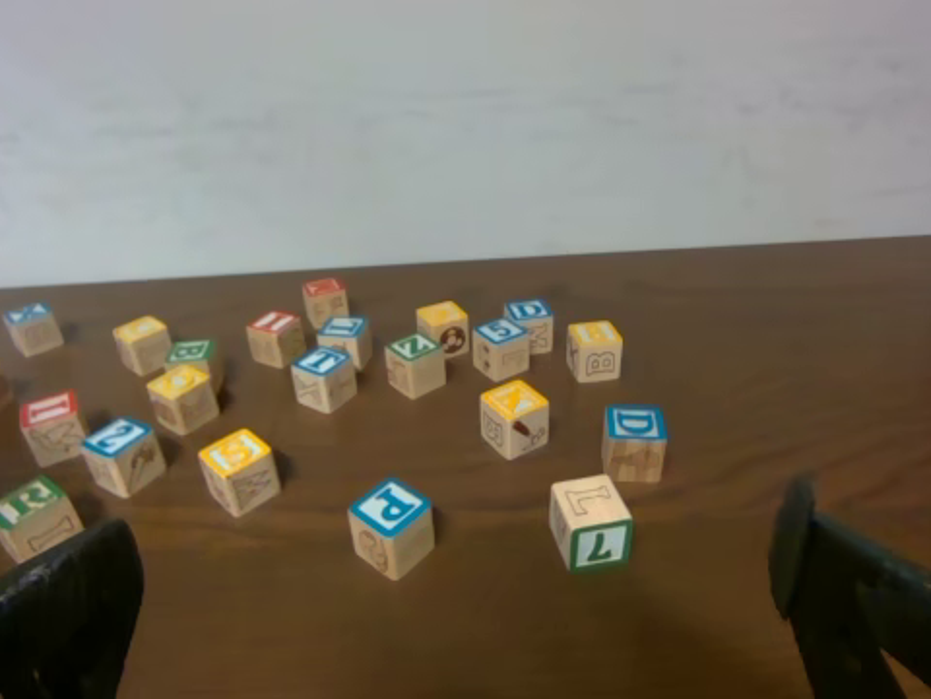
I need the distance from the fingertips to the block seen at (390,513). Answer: 207 mm
